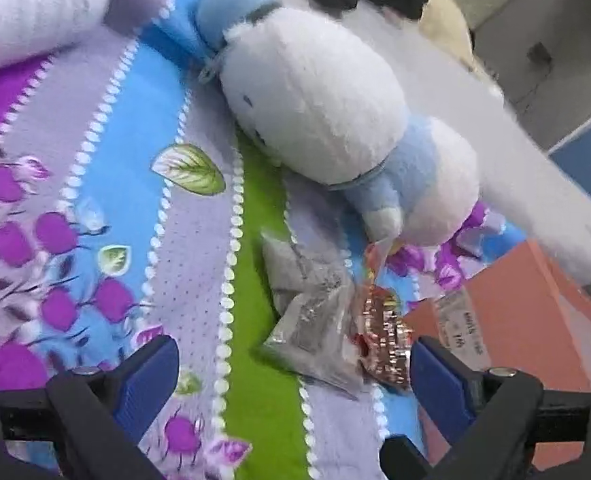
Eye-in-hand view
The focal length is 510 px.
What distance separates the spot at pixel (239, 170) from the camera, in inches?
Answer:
12.9 in
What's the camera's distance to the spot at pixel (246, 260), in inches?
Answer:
11.2 in
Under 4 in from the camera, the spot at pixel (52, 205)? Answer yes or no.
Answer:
no
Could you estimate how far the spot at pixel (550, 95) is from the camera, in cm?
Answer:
198.0 cm
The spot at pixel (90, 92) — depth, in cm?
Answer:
26.9 cm
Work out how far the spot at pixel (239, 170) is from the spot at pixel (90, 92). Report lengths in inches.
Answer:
4.3 in
